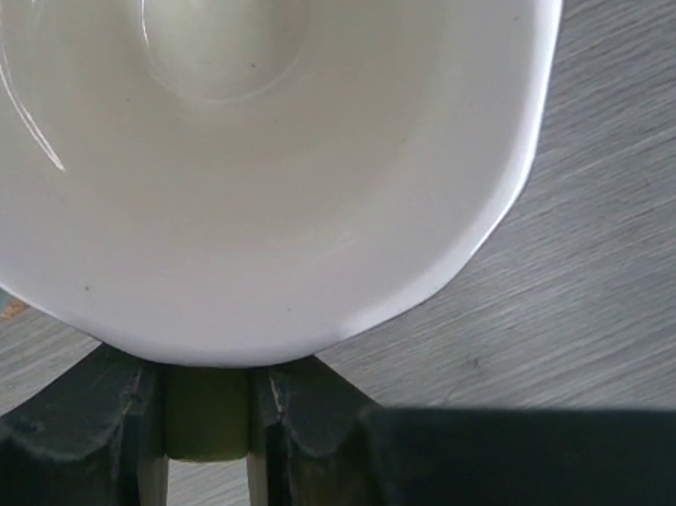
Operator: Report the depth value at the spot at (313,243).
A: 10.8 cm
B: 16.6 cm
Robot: A
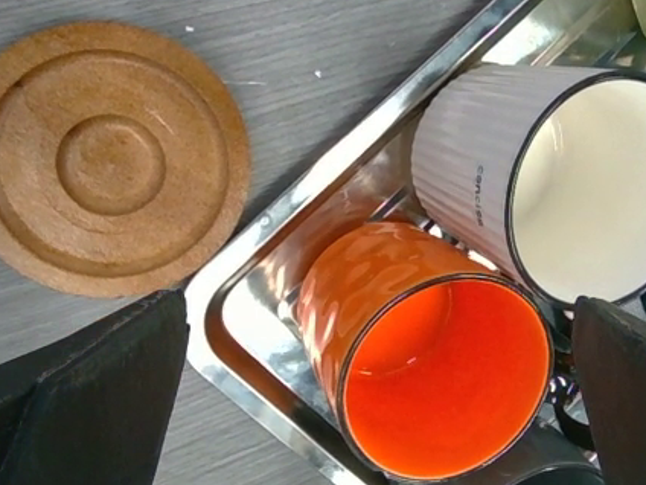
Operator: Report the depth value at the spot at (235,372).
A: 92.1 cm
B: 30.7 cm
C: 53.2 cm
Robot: B
